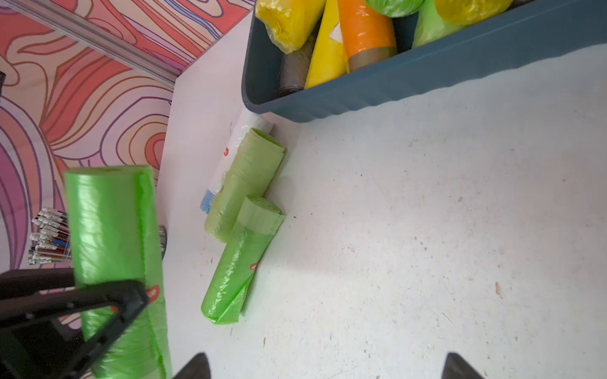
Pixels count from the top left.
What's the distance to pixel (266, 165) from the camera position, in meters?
About 0.36 m.
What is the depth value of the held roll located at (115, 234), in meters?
I'd say 0.17 m.
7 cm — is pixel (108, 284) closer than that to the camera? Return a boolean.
False
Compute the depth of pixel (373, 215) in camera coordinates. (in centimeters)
About 26 cm from the camera.
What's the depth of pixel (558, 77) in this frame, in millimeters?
About 179 mm.
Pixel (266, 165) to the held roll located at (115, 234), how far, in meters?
roughly 0.20 m
